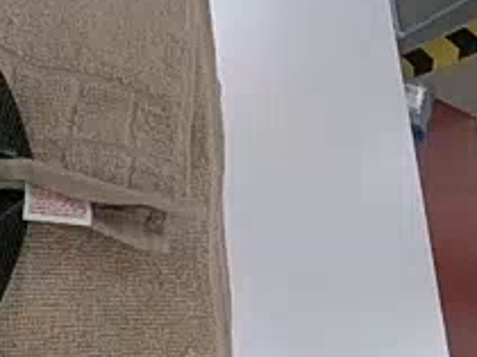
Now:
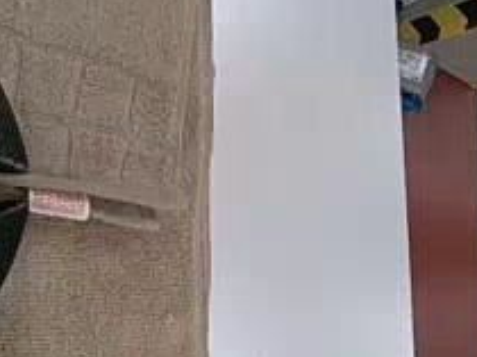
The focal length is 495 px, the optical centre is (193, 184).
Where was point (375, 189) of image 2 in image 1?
[395, 217]
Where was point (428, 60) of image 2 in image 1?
[424, 91]
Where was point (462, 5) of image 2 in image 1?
[452, 36]
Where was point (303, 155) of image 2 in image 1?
[317, 185]
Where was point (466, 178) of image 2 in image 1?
[476, 206]
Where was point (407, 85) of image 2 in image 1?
[406, 117]
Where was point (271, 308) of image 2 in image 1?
[298, 352]
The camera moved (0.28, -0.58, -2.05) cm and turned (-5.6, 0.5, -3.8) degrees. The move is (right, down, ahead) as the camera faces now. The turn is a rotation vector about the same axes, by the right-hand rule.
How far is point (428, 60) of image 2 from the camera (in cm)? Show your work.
Match in image 1: (424, 91)
Lens distortion: small
With the camera's turn undone = (424, 91) rotated by (5.6, -0.5, 3.8) degrees = (431, 56)
Parallax in y = 56 - 60 = -4 px, too small to triangulate
Depth by eye ≈ 194.1 cm
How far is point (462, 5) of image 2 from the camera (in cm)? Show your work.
Match in image 1: (452, 36)
Lens distortion: small
With the camera's turn undone = (452, 36) rotated by (5.6, -0.5, 3.8) degrees = (466, 1)
Parallax in x = 466 - 462 = 4 px, too small to triangulate
Depth by eye ≈ 192.3 cm
